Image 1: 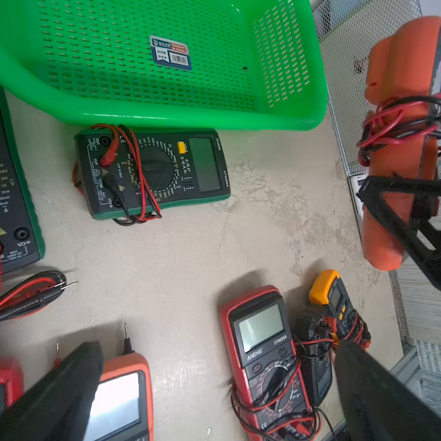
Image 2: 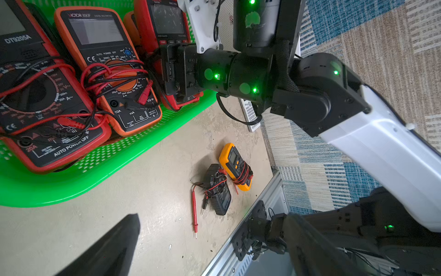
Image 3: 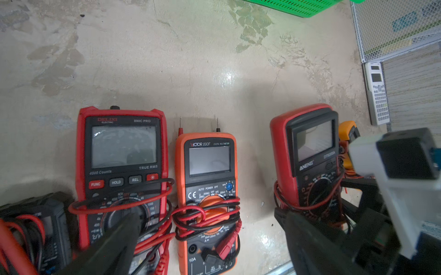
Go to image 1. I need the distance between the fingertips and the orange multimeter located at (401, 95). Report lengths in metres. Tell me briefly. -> The orange multimeter located at (401, 95) is 0.212 m away.
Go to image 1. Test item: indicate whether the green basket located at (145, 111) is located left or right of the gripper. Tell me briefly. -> That's left.
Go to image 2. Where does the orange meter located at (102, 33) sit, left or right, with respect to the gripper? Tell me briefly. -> Going by the photo, left.
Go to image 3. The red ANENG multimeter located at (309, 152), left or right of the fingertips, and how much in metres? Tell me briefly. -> 0.117 m to the right, roughly.
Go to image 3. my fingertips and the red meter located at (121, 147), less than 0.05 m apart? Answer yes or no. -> No.
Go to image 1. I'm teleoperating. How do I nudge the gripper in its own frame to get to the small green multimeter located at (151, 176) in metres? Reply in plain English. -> Approximately 0.071 m to the left, 0.005 m up and 0.183 m forward.
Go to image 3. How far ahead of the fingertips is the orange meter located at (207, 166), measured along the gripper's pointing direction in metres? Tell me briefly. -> Looks like 0.087 m.
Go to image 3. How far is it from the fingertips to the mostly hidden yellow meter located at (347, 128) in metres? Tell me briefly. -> 0.371 m.
